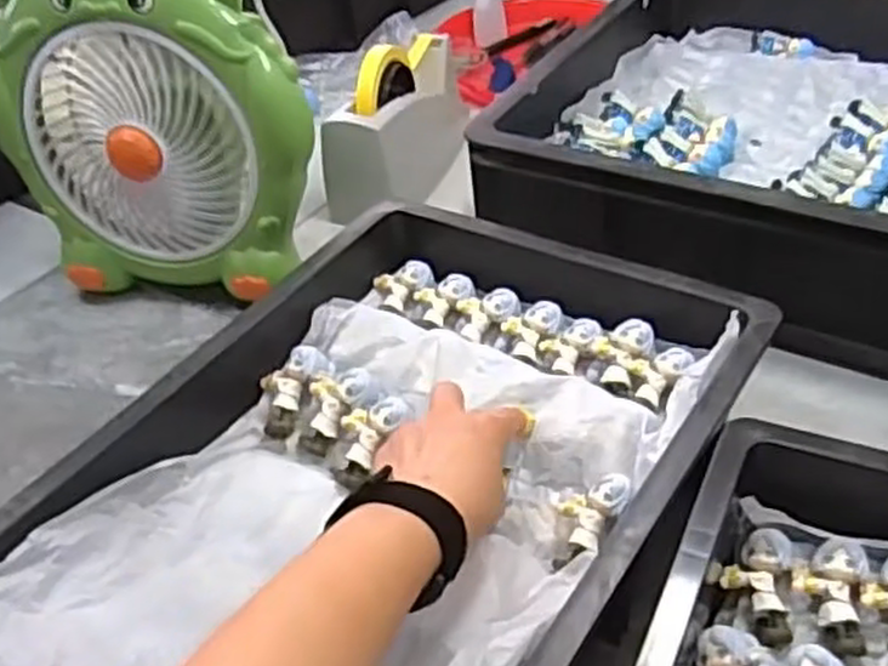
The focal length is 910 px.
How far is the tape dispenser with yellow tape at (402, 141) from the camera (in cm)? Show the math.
Edges: (422, 33), (422, 203)
Physical size ≈ 16.4 cm
Size in pixels = 203 − 33 = 170 px
Distance = focal length × physical size ÷ size in pixels = 910 × 16.4 ÷ 170 = 87.8 cm
